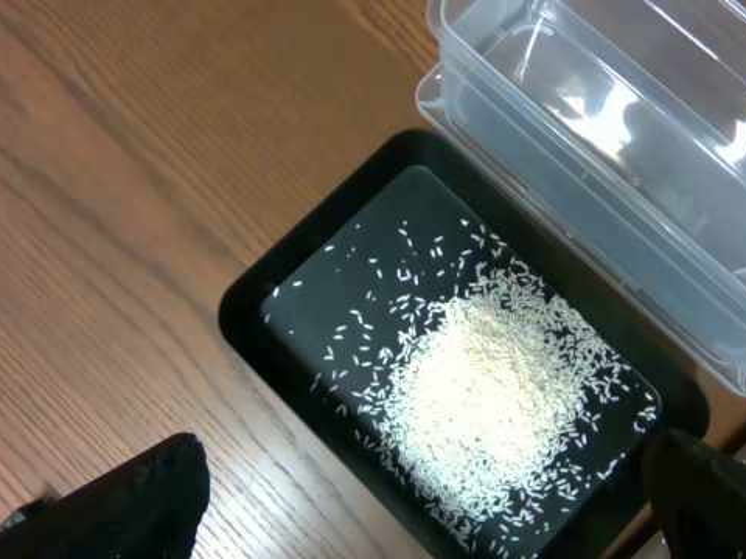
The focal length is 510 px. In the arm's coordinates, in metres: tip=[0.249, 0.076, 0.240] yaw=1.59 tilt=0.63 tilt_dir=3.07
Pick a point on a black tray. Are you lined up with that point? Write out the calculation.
Black tray: at (414, 165)
Spot straight below the gripper: (398, 393)
Gap right in the image ≈ 0.009 m
Gap up in the image ≈ 0.159 m
Image right, in the arm's axes = (cos(yaw), sin(yaw)) = (cos(1.59), sin(1.59)) = (-0.019, 1.000)
Image up, in the arm's axes = (-sin(yaw), cos(yaw)) = (-1.000, -0.019)
Move = gap right · image right + gap up · image up = 0.009 · (-0.019, 1.000) + 0.159 · (-1.000, -0.019) = (-0.159, 0.006) m
New position = tip + move = (0.249, 0.076) + (-0.159, 0.006) = (0.090, 0.082) m
Length of the move = √((-0.159)² + 0.006²) = 0.159 m
Lined up (within 0.02 m)? 0.159 ≥ 0.02, so no
